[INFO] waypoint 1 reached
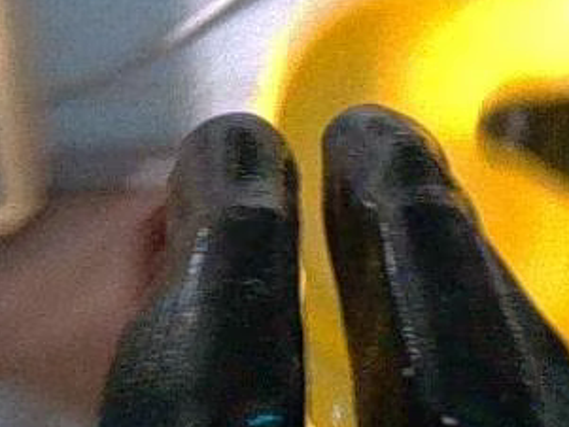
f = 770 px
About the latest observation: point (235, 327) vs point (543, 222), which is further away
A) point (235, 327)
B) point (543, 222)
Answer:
B) point (543, 222)
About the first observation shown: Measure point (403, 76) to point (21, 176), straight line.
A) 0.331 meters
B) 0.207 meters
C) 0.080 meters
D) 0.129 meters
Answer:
B) 0.207 meters
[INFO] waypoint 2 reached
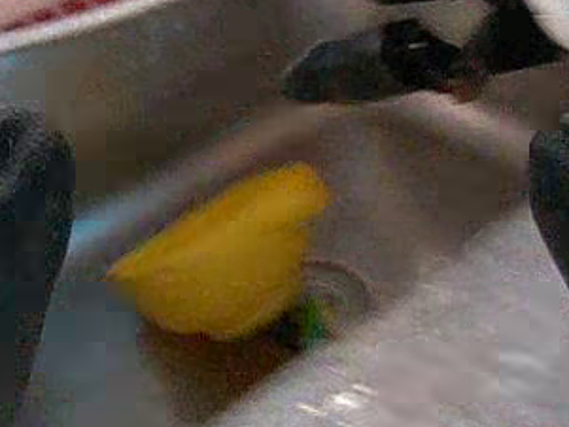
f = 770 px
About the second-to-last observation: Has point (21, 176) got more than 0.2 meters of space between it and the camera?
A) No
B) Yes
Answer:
B) Yes
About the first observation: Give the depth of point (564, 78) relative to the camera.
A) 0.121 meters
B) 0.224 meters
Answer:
B) 0.224 meters
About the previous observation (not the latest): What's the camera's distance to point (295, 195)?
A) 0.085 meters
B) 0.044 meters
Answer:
A) 0.085 meters
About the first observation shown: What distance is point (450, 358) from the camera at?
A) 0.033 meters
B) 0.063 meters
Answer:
B) 0.063 meters
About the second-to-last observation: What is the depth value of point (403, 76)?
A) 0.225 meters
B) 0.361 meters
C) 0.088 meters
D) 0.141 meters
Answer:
A) 0.225 meters
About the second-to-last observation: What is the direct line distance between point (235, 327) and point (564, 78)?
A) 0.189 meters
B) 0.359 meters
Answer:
A) 0.189 meters
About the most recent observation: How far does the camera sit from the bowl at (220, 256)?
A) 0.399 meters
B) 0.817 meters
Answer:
A) 0.399 meters
